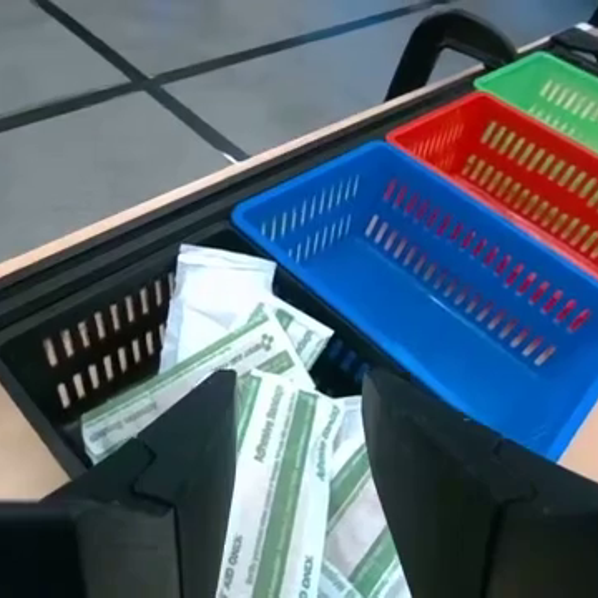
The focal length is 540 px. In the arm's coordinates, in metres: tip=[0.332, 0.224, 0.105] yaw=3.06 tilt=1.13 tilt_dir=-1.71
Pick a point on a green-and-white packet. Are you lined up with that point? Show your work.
Green-and-white packet: pixel (256, 348)
Spot straight below the gripper: (265, 519)
Gap right in the picture ~ -0.001 m
Gap up in the picture ~ 0.067 m
Picture right, in the arm's axes = (cos(yaw), sin(yaw)) = (cos(3.06), sin(3.06)) = (-0.997, 0.082)
Picture up, in the arm's axes = (-sin(yaw), cos(yaw)) = (-0.082, -0.997)
Move = gap right * picture right + gap up * picture up = -0.001 * (-0.997, 0.082) + 0.067 * (-0.082, -0.997) = (-0.004, -0.067) m
Target = tip + move = (0.332, 0.224) + (-0.004, -0.067) = (0.328, 0.157) m
Distance to move = sqrt((-0.004)**2 + (-0.067)**2) = 0.067 m
Lined up (within 0.02 m)? 0.067 >= 0.02, so no
